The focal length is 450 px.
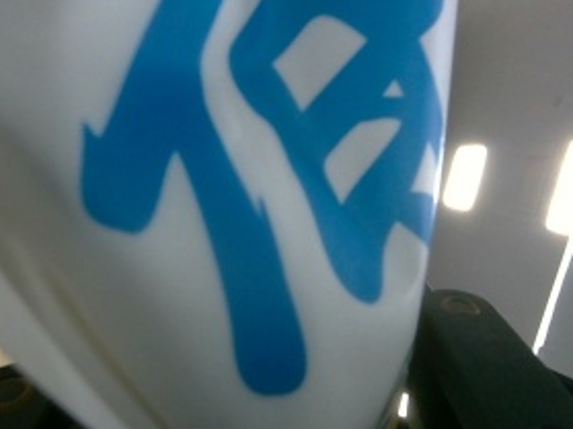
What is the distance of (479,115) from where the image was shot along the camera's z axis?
167.7 centimetres

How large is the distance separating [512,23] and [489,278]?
89.6 centimetres

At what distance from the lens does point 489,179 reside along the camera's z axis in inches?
64.90

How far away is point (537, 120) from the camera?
1559 millimetres

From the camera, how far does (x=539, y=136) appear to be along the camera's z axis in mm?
1554

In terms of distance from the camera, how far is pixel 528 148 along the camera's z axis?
156.9cm

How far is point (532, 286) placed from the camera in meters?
1.541

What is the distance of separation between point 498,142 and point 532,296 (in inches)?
21.08

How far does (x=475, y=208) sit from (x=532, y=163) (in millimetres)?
236

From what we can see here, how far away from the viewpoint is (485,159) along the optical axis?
1662mm

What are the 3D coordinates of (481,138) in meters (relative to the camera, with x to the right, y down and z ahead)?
(0.699, -0.276, 1.671)

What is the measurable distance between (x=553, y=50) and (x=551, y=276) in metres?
0.743

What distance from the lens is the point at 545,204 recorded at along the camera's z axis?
1529mm

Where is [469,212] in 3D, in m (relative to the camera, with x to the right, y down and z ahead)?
(0.661, -0.008, 1.691)

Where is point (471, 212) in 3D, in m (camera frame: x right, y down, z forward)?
(0.667, -0.008, 1.687)

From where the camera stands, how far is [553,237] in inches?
59.43
